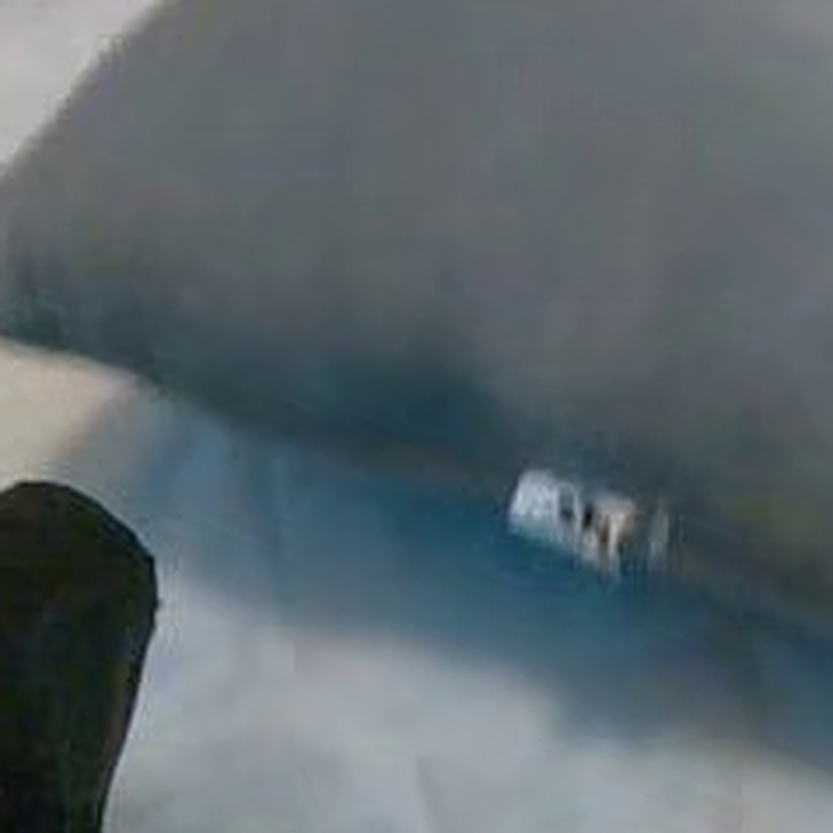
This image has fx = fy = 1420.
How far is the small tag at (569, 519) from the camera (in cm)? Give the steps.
Real size ~ 3.1 cm
Endpoints: (509, 499), (668, 552)
Apparent size = sqrt((668 - 509)**2 + (552 - 499)**2) = 168 px
Distance = focal length * real size / apparent size = 1420 * 3.1 / 168 = 26.2 cm
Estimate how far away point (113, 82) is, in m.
0.31
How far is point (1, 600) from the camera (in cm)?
8.3
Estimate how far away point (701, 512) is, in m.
0.25
